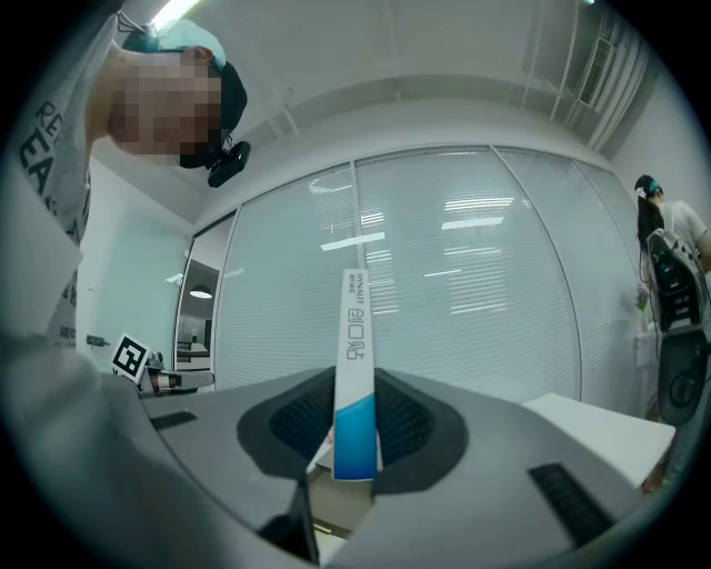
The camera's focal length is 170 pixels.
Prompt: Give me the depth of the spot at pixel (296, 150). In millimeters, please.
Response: roughly 1410 mm

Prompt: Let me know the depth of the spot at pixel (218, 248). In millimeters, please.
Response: roughly 1766 mm

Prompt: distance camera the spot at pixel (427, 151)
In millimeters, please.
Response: roughly 1000 mm

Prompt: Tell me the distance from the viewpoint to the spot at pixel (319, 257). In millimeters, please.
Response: roughly 910 mm

